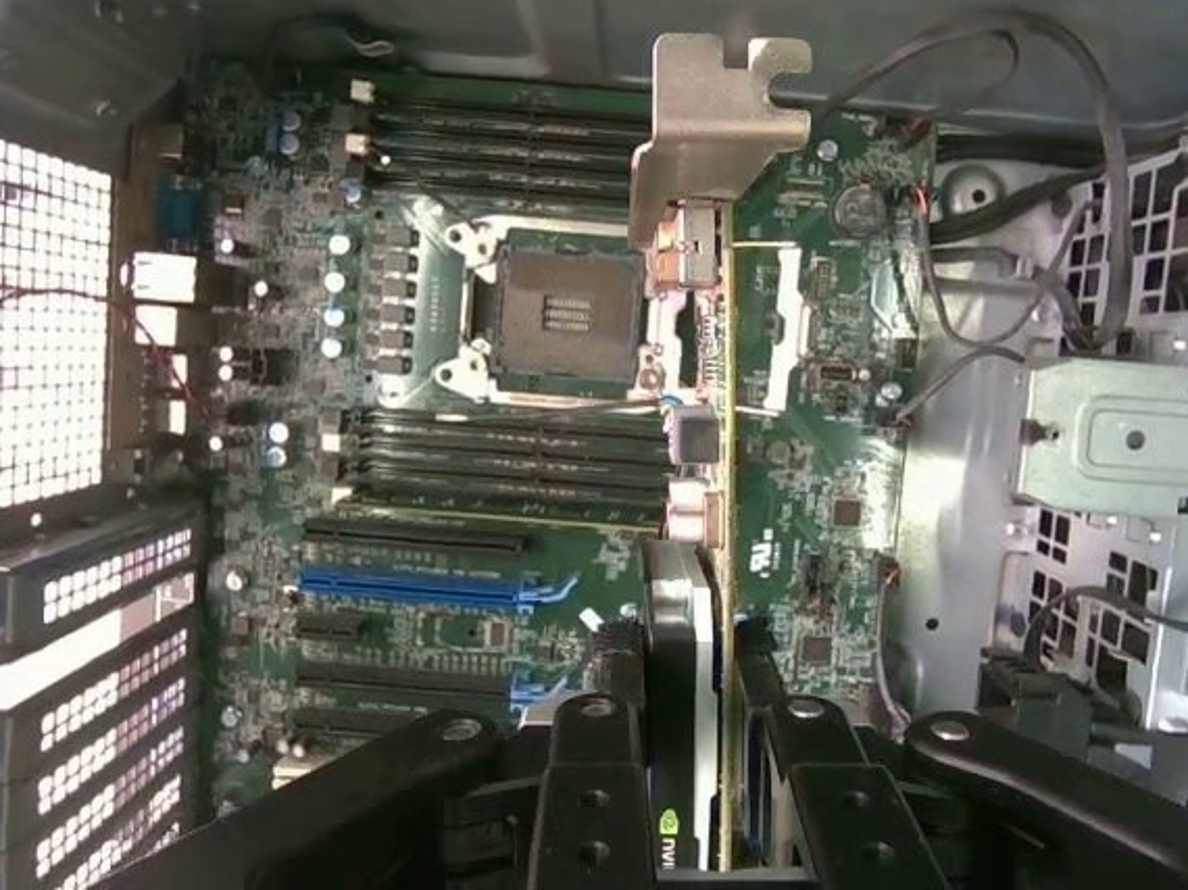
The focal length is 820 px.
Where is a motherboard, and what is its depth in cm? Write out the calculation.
Pixel: (451, 380)
Opposite edges: (208, 436), (899, 470)
Apparent size = √((899 − 208)² + (470 − 436)²) = 692 px
Actual size ≈ 28.4 cm
Depth = focal length × actual size / apparent size = 820 × 28.4 / 692 = 33.7 cm
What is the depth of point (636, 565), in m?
0.339
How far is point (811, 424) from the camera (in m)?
0.337
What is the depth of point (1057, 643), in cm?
32.5
